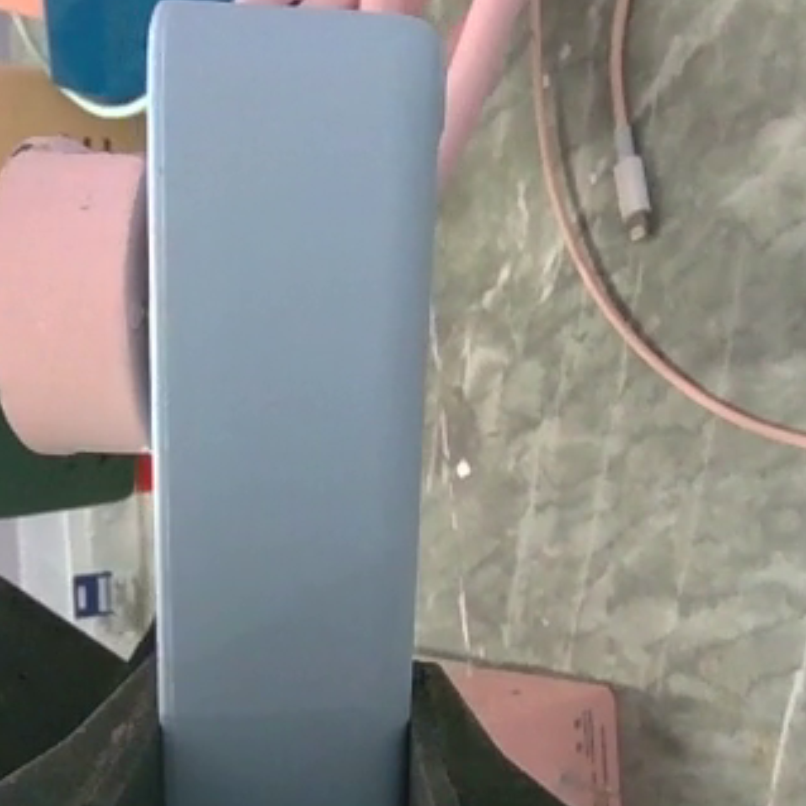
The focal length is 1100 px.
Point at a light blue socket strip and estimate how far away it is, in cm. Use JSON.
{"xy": [294, 92], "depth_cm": 10.0}
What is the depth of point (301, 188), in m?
0.102
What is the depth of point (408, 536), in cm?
11.2
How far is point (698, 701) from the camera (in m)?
0.286
